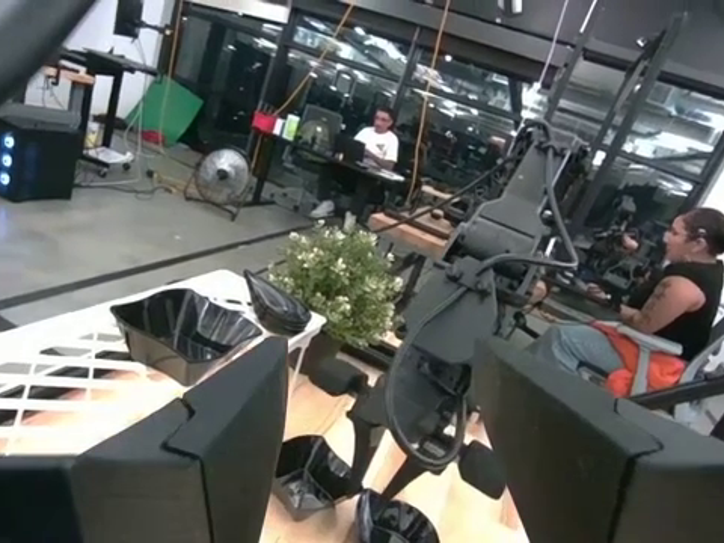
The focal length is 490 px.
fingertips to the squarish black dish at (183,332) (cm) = 30.2
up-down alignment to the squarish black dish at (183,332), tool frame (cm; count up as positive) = -11.5
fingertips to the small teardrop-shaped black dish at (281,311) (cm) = 35.2
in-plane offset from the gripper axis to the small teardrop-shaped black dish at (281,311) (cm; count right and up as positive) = [-6.6, -13.0]
